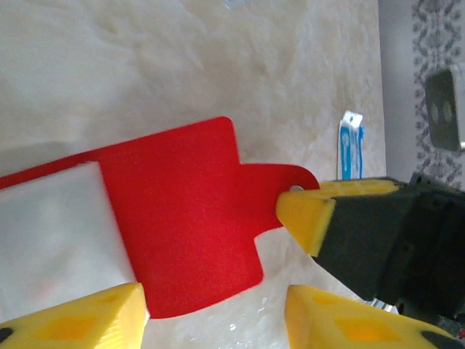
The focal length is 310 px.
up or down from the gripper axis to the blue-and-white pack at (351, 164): down
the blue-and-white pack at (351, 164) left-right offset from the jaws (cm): right 19.3
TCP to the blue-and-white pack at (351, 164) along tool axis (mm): 333
